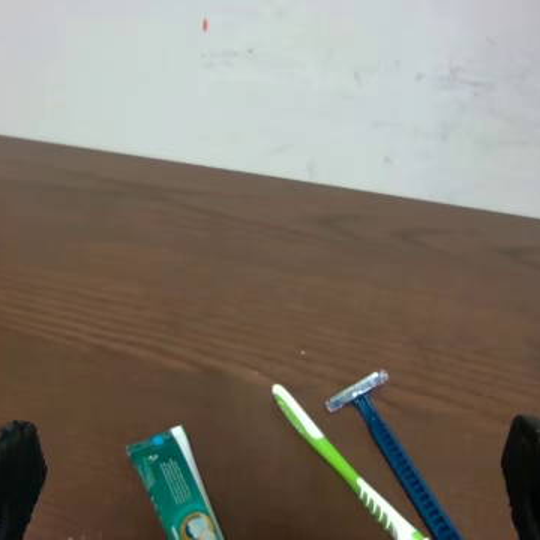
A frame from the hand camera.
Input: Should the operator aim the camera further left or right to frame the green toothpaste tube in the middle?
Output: left
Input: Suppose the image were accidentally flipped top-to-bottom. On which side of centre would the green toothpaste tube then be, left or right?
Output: left
